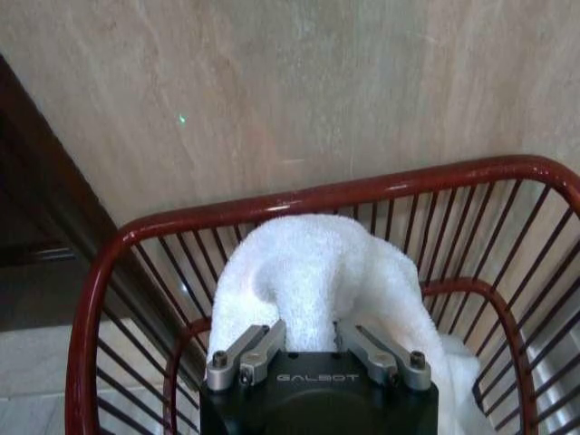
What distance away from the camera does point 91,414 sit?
0.189 meters

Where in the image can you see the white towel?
(318, 272)

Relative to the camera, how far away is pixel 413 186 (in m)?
0.235

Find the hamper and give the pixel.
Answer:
(299,195)

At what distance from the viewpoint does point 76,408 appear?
0.187 m

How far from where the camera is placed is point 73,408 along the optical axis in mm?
186
